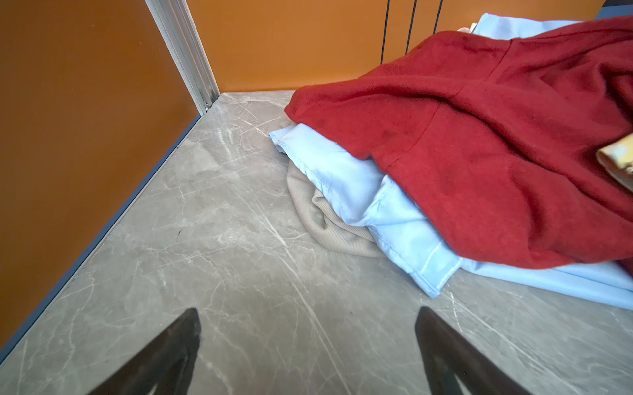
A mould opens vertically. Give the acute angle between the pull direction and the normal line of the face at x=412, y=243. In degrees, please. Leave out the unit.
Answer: 35
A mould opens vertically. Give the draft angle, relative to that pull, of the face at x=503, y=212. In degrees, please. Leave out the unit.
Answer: 64
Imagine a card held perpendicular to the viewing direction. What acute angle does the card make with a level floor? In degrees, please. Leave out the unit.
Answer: 42
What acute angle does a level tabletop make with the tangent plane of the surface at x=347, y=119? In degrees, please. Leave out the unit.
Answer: 16
